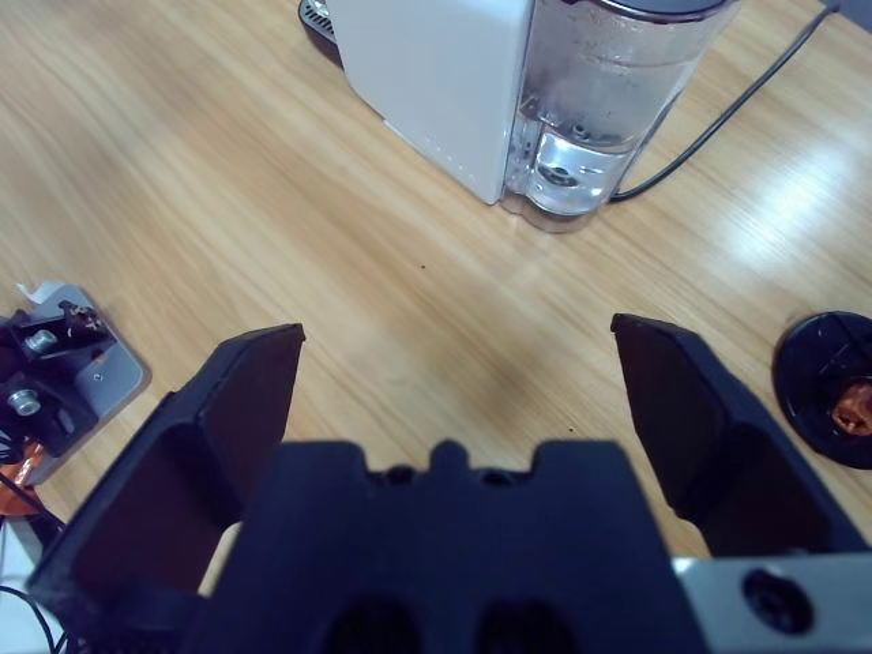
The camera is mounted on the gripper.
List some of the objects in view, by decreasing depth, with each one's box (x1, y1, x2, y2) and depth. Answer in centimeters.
- black round plastic part: [773, 312, 872, 470]; 27.6 cm
- white coffee machine: [300, 0, 738, 232]; 22.9 cm
- black round plastic part: [743, 570, 813, 635]; 4.6 cm

